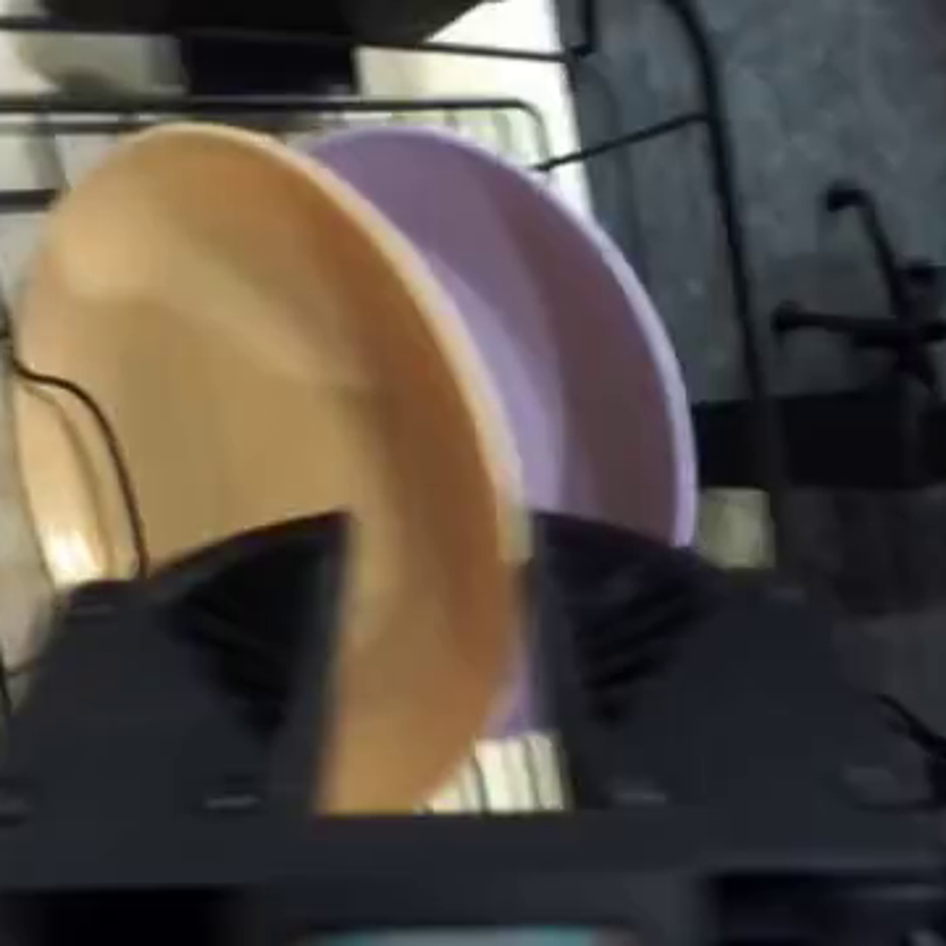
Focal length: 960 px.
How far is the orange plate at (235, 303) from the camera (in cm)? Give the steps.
Actual size ≈ 15.2 cm
Edges: (116, 148), (488, 717)
Size in the image = √((488 - 116)² + (717 - 148)²) = 680 px
Distance = focal length × actual size / size in the image = 960 × 15.2 / 680 = 21.5 cm
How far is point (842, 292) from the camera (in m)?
2.40
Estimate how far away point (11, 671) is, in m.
0.29
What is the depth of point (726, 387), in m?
2.09
